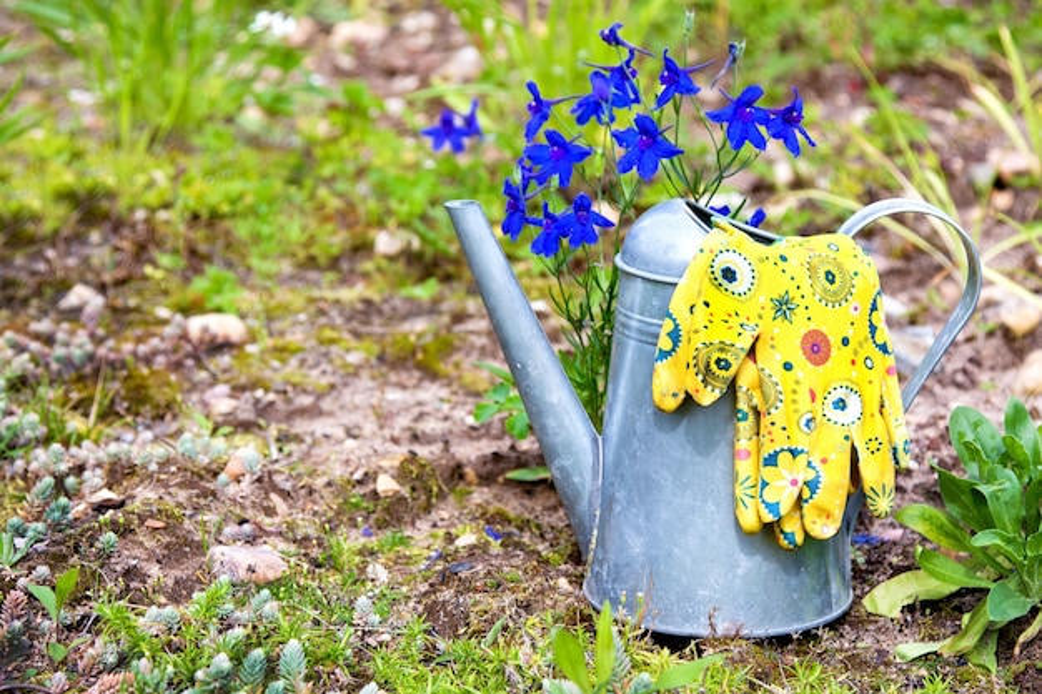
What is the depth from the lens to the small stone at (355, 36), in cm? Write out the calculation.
Edge pixels: (329, 36), (388, 32)
Physical size across the line of sight ≈ 24.9 cm
Size in the image = √((388 − 329)² + (36 − 32)²) = 59 px
Focal length ≈ 1140 px
Distance from the camera = focal length × physical size / size in the image = 1140 × 24.9 / 59 = 481.1 cm
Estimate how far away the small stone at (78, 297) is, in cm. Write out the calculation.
Edge pixels: (58, 309), (101, 294)
Physical size across the line of sight ≈ 11.5 cm
Size in the image = √((101 − 58)² + (309 − 294)²) = 46 px
Distance from the camera = focal length × physical size / size in the image = 1140 × 11.5 / 46 = 285.0 cm
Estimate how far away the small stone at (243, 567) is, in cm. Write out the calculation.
Edge pixels: (208, 561), (288, 566)
Physical size across the line of sight ≈ 12.8 cm
Size in the image = √((288 − 208)² + (566 − 561)²) = 80 px
Distance from the camera = focal length × physical size / size in the image = 1140 × 12.8 / 80 = 182.4 cm
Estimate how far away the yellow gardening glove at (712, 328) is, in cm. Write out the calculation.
Edge pixels: (731, 225), (671, 412)
Physical size across the line of sight ≈ 26.7 cm
Size in the image = √((731 − 671)² + (412 − 225)²) = 196 px
Distance from the camera = focal length × physical size / size in the image = 1140 × 26.7 / 196 = 155.3 cm
